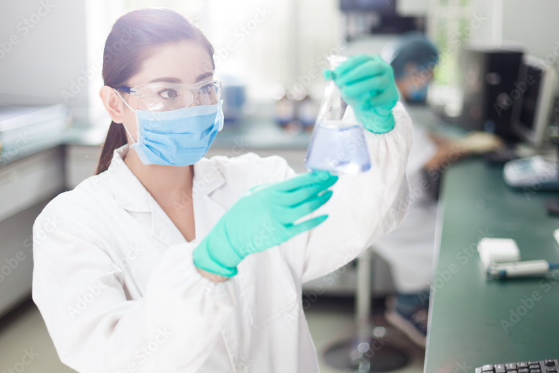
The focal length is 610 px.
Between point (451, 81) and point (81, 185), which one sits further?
point (451, 81)

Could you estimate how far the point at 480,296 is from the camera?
1.65 metres

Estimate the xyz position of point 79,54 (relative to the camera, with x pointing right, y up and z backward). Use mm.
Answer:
(-1132, 750, -3436)

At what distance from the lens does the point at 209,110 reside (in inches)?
45.4

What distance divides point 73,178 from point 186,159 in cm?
227

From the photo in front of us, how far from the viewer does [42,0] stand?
3323 mm

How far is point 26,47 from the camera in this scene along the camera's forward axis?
343 centimetres

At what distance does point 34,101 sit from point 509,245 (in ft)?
9.06

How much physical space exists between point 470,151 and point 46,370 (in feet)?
7.53

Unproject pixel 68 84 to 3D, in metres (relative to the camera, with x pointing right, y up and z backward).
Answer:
(-1.22, 0.59, -3.50)

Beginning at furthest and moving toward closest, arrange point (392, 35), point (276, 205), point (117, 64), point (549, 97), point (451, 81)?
point (451, 81), point (392, 35), point (549, 97), point (117, 64), point (276, 205)

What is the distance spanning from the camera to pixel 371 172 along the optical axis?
3.76 feet

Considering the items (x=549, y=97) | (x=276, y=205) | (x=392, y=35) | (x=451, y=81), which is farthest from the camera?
(x=451, y=81)

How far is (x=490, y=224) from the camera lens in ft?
7.33

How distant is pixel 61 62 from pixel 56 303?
2.78m

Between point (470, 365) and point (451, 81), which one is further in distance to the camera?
point (451, 81)

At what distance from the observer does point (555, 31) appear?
3.24 m

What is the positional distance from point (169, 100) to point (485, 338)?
89 centimetres

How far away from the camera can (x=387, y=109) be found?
44.0 inches

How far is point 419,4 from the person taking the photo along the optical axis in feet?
10.8

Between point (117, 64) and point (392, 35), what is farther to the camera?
point (392, 35)

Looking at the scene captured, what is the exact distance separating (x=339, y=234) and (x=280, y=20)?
2706 millimetres

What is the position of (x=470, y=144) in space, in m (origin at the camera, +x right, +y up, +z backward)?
(0.99, 0.22, -3.20)
